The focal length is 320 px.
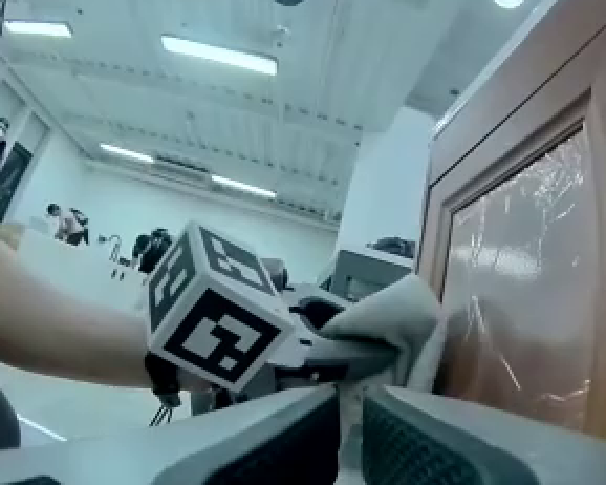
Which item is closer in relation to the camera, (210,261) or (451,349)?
(210,261)

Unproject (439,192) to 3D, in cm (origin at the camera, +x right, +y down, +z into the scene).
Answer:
(15.4, -5.7, 33.3)

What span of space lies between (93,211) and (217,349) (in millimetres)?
7609

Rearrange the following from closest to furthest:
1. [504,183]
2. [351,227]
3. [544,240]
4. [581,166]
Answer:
[581,166] → [544,240] → [504,183] → [351,227]

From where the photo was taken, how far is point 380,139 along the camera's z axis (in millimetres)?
3645

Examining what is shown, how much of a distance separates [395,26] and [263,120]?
2.375 m

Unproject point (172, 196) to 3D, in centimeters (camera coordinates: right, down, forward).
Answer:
(-268.0, -91.9, 631.2)

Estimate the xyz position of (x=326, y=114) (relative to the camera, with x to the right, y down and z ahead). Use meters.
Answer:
(0.273, -1.651, 3.866)

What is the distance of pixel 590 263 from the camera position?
12.0cm

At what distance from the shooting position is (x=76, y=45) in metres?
3.463

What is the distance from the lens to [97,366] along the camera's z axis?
0.218 metres

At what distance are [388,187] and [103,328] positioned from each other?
3.714 m

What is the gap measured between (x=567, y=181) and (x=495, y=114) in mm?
119

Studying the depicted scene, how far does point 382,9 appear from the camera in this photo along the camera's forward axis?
7.306ft

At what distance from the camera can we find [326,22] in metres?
2.515

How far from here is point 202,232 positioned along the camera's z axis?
0.208 metres

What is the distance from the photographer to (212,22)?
2.797m

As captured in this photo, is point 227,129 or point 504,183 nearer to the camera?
point 504,183

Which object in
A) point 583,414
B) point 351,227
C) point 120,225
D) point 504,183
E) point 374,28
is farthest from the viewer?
point 120,225

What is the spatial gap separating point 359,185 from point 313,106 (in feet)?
4.063

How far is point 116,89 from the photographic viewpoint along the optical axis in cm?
426.5

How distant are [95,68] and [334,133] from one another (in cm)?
363.1

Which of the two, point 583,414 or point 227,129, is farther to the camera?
point 227,129
